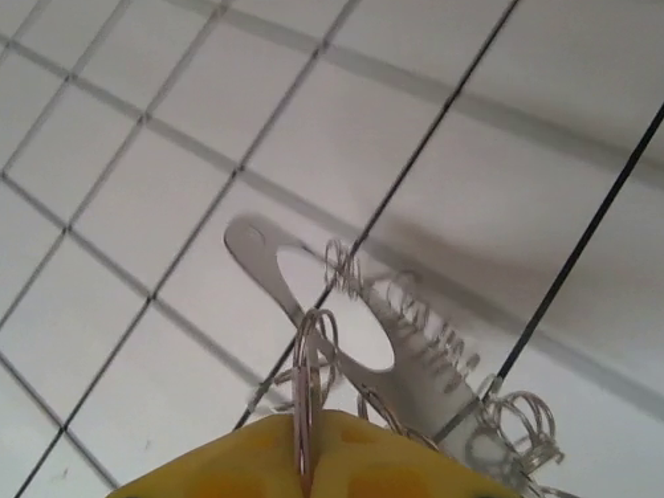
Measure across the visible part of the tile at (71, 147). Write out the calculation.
True span ≈ 9.0 cm
Edge pixels: (37, 198), (102, 103)
Span in the image = √((102 − 37)² + (198 − 103)²) = 115 px
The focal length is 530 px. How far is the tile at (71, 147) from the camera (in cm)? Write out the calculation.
Depth = focal length × true span / span in the image = 530 × 9.0 / 115 = 41.5 cm
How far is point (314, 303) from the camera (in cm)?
29.6
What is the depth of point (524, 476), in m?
0.233
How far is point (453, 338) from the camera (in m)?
0.264
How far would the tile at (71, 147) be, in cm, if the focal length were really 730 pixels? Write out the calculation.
Depth = focal length × true span / span in the image = 730 × 9.0 / 115 = 57.1 cm
